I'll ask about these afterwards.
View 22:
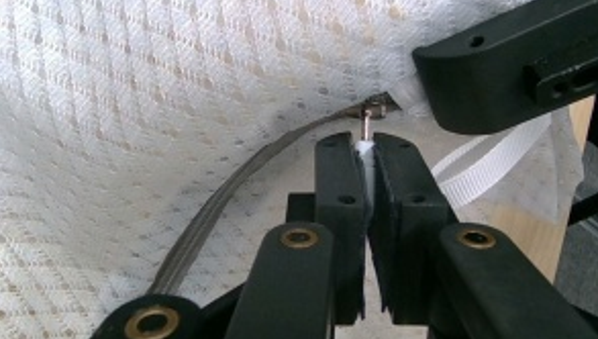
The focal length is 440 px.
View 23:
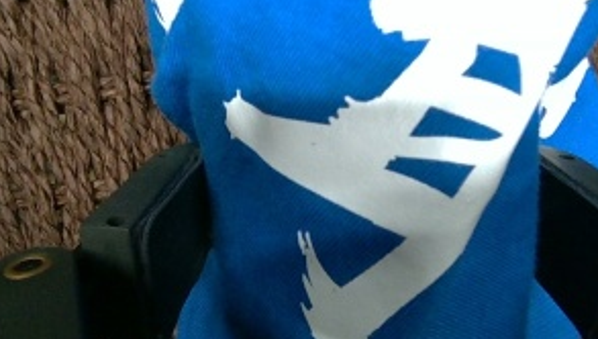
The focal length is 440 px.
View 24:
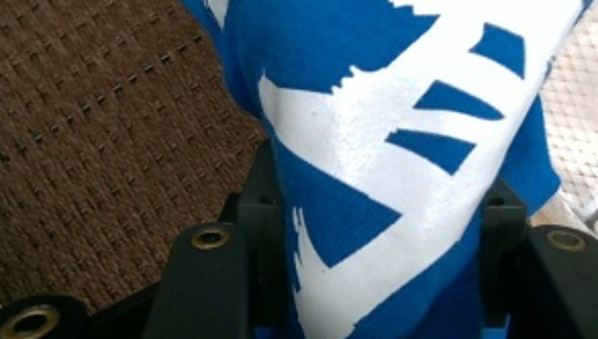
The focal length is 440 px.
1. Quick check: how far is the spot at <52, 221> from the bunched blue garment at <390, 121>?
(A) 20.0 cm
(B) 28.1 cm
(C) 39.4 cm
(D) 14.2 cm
(B) 28.1 cm
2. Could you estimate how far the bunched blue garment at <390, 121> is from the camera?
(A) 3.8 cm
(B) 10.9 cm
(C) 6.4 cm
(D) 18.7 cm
(C) 6.4 cm
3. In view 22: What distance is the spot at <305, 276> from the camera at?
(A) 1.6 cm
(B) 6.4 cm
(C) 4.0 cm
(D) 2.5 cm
(B) 6.4 cm
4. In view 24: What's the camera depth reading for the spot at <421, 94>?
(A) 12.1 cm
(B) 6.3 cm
(B) 6.3 cm
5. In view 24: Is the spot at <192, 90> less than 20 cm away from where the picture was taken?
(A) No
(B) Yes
(A) No
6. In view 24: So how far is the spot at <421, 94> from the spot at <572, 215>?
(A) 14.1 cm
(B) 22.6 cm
(B) 22.6 cm
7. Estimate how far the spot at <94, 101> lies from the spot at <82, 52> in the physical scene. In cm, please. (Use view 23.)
1.3 cm.
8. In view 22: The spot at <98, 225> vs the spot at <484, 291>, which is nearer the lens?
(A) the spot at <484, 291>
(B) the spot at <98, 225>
(A) the spot at <484, 291>
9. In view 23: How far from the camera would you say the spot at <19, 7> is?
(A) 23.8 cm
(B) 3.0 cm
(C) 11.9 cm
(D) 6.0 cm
(C) 11.9 cm
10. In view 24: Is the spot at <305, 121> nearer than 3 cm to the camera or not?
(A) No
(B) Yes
(A) No
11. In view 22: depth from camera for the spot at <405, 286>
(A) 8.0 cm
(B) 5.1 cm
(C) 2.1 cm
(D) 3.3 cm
(A) 8.0 cm
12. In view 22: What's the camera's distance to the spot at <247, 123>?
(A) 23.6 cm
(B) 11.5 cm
(B) 11.5 cm
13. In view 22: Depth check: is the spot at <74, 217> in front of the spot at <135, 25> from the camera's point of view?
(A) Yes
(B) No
(B) No
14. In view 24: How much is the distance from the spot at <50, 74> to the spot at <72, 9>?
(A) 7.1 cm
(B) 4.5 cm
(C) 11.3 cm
(B) 4.5 cm
